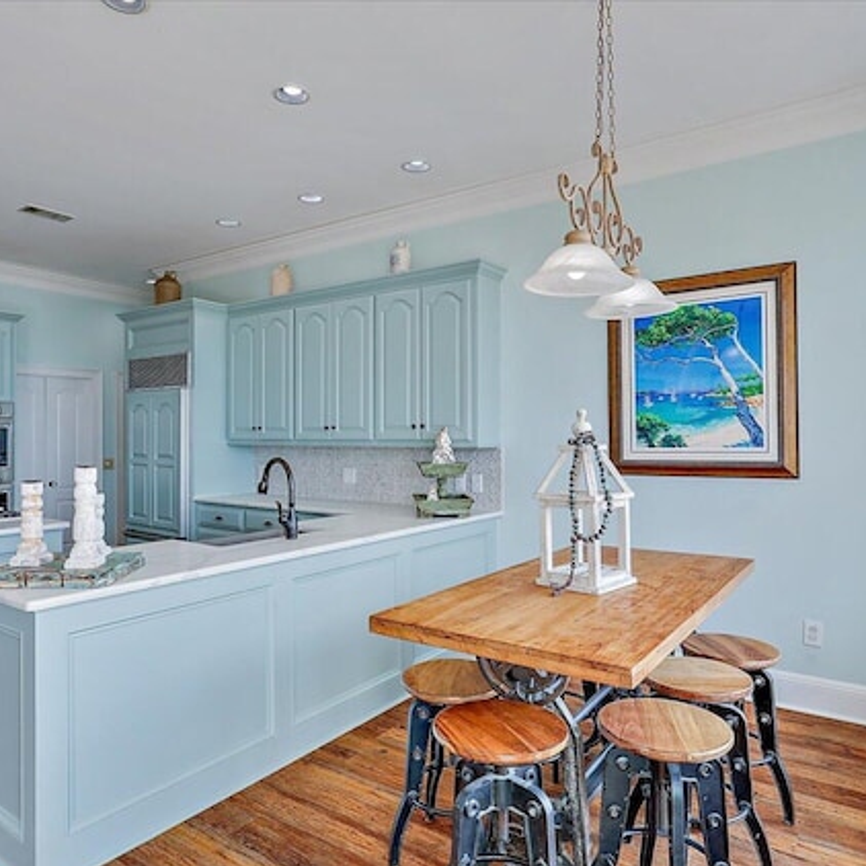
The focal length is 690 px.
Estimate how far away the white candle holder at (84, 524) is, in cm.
216.0
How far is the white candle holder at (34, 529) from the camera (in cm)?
225.1
